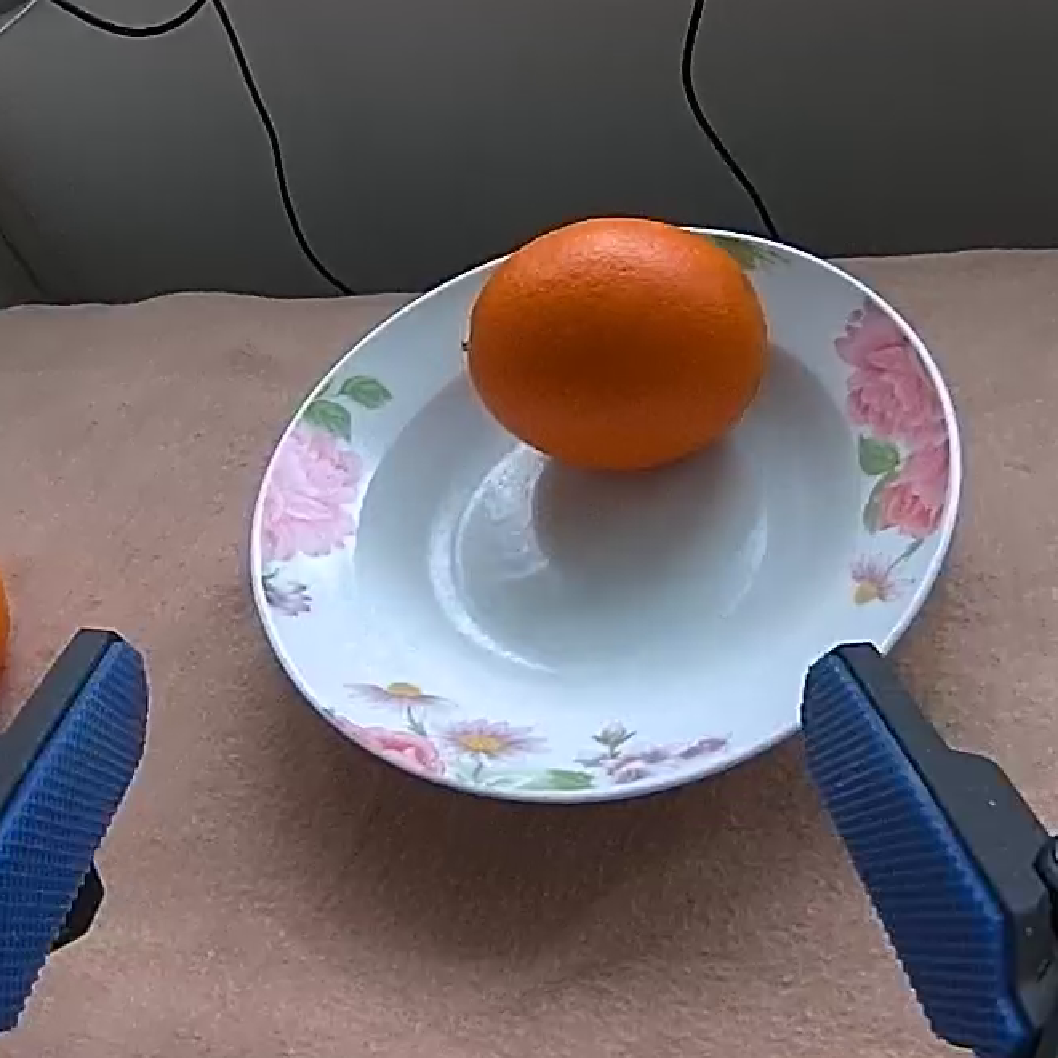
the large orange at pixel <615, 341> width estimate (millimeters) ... 76
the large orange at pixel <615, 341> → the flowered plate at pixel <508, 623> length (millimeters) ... 75
